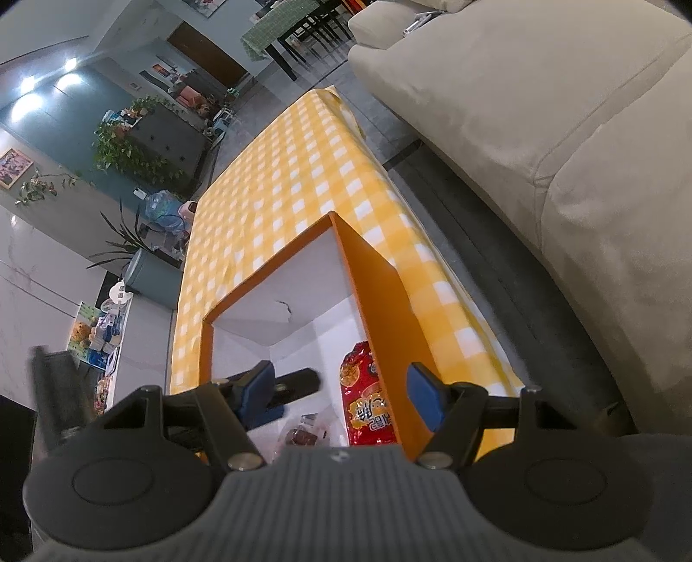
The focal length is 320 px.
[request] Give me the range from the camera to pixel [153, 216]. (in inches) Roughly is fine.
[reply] 95 inches
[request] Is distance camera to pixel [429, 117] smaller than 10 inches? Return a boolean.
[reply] false
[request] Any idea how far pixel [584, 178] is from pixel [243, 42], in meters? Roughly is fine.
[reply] 3.28 meters
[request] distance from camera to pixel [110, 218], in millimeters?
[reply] 2068 millimeters
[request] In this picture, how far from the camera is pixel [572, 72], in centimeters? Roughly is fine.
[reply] 31 centimeters
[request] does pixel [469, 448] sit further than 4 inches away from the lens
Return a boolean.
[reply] false
